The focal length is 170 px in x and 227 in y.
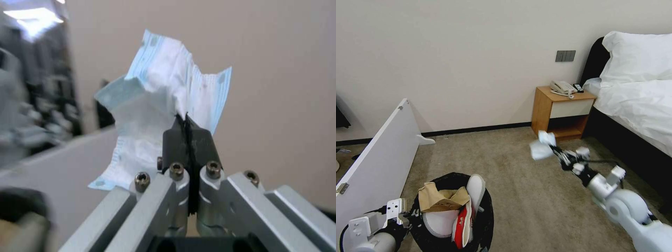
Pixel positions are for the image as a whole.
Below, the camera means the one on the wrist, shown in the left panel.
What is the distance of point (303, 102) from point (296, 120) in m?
0.07

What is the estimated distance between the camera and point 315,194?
2.594 ft

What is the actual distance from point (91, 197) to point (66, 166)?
170 millimetres

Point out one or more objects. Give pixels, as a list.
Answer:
- mask [164,116]

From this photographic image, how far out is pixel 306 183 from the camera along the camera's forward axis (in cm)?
80.4

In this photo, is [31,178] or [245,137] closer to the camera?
[31,178]

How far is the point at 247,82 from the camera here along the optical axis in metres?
0.88

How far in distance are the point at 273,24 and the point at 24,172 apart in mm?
1105

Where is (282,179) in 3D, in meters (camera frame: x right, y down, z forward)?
(0.580, 0.210, 0.855)

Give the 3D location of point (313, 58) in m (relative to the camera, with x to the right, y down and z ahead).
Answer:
(0.612, -0.207, 0.716)

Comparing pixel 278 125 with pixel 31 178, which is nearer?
pixel 31 178

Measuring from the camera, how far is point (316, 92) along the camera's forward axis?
72.8 centimetres

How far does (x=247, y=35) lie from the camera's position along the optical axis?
83.6cm

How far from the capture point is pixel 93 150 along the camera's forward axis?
811 millimetres

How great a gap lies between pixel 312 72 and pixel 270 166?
0.38 m

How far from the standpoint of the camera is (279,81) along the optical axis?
79.7 centimetres

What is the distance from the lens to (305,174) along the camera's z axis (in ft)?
2.62

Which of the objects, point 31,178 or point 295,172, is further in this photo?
point 295,172
